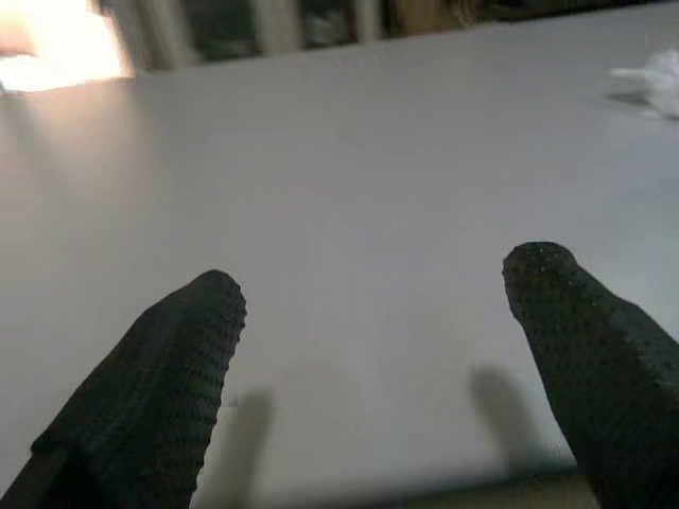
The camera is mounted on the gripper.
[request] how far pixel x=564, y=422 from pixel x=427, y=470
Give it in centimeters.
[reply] Estimated: 7 cm.
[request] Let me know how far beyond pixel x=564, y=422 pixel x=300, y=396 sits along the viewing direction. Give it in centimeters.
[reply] Just about 8 cm.
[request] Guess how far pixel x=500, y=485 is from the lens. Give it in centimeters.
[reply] The camera is 13 cm from pixel x=500, y=485.
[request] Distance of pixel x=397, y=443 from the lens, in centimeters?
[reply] Its depth is about 14 cm.
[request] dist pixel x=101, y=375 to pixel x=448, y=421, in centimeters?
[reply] roughly 11 cm
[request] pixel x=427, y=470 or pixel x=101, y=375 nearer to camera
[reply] Should be pixel x=101, y=375.
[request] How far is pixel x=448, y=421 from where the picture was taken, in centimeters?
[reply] That's 14 cm.
